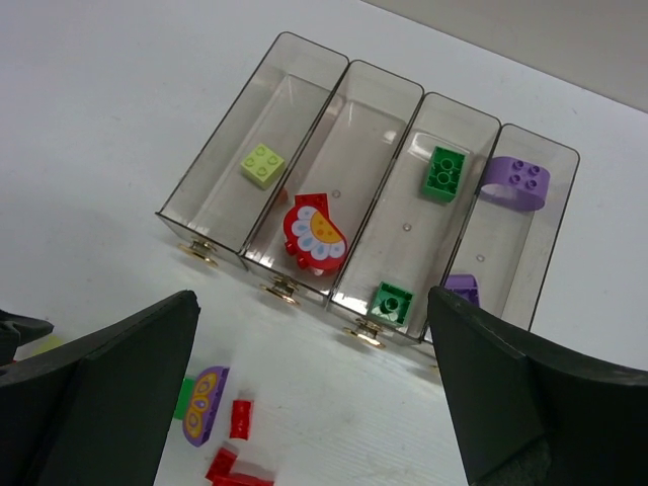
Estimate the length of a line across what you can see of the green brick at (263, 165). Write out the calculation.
Actual span ≈ 3.5 cm
Edge pixels: (250, 179), (275, 154)
Apparent span = √((275 − 250)² + (179 − 154)²) = 35 px
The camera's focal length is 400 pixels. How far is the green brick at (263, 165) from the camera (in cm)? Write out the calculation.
Depth = focal length × actual span / apparent span = 400 × 3.5 / 35 = 40.0 cm
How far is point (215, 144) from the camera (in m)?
0.380
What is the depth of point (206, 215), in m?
0.400
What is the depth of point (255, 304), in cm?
37.6
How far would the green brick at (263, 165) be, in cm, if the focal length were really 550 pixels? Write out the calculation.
Depth = focal length × actual span / apparent span = 550 × 3.5 / 35 = 55.0 cm
